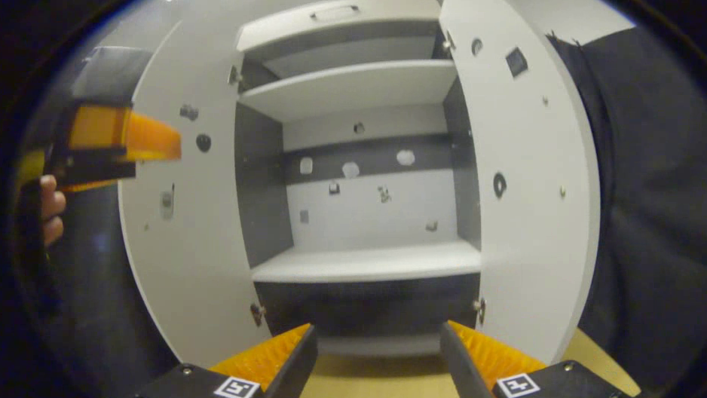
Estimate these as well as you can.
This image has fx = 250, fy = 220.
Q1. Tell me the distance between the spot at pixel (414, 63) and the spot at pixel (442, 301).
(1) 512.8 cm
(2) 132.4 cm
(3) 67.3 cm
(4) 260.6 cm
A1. (3)

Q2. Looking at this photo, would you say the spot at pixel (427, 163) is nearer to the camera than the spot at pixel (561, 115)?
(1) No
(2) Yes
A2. (1)

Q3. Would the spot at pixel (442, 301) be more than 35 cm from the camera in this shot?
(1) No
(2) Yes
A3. (2)

